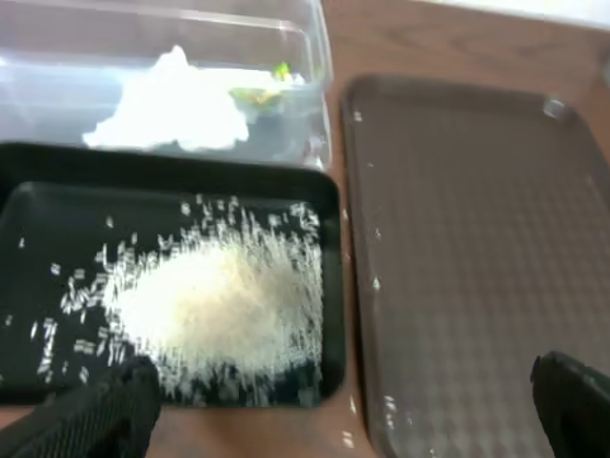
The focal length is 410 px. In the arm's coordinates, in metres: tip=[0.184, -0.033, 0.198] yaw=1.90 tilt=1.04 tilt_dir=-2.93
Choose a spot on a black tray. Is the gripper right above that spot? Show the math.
Black tray: at (33, 192)
Going straight down, the gripper lands at: (278, 452)
Offset right in the picture ~ -0.210 m
Offset up in the picture ~ 0.176 m
Picture right, in the arm's axes = (cos(yaw), sin(yaw)) = (cos(1.90), sin(1.90)) = (-0.323, 0.946)
Picture up, in the arm's axes = (-sin(yaw), cos(yaw)) = (-0.946, -0.323)
Move = offset right * picture right + offset up * picture up = -0.210 * (-0.323, 0.946) + 0.176 * (-0.946, -0.323) = (-0.099, -0.256) m
Target = tip + move = (0.184, -0.033) + (-0.099, -0.256) = (0.085, -0.289) m
Distance to move = sqrt((-0.099)**2 + (-0.256)**2) = 0.274 m
Lined up (within 0.02 m)? 0.274 >= 0.02, so no
